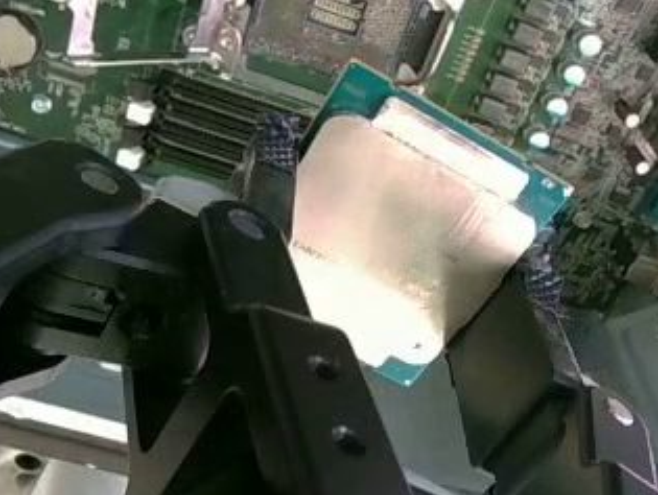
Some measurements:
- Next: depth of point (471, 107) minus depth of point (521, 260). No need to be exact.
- ~7 inches.
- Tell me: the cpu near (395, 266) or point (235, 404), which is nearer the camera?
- Point (235, 404).
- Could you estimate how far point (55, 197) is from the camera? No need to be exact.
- ~4 inches.
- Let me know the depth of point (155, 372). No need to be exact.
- ~4 inches.
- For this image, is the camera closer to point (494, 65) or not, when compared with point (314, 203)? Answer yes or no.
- No.
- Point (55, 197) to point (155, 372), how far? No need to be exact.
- ~1 inch.
